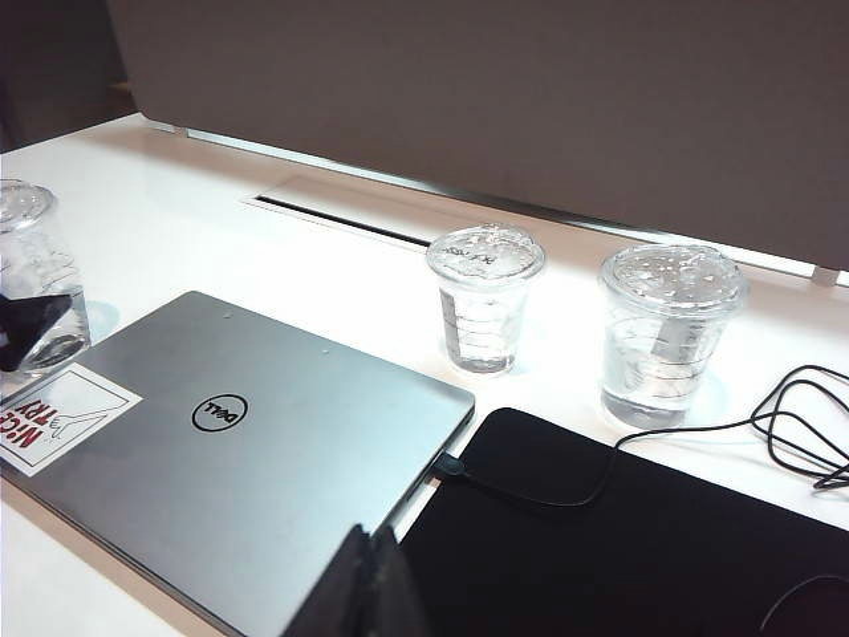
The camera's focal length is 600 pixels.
<question>Would a 140 millimeters advance of the TCP along its approach vector fall short of the laptop @ (260, 437)? Write 1 for yes and 0 for no.</question>
<answer>1</answer>
<question>left or right for the lid @ (670, 279)</question>
<answer>right</answer>
<question>How far is the cup @ (484, 266) displaced sideways from the gripper fingers? (Unit: mm) Leave out the unit. Positive means right.</question>
<answer>42</answer>
<question>Along the approach direction, how far must the gripper still advance to reach the cup @ (484, 266)? (Unit: mm) Leave out the unit.</question>
<answer>354</answer>
<question>Quick check: fingertips to the lid @ (670, 279), along the approach axis, how far? (Unit: mm) Leave out the unit.</question>
<answer>311</answer>
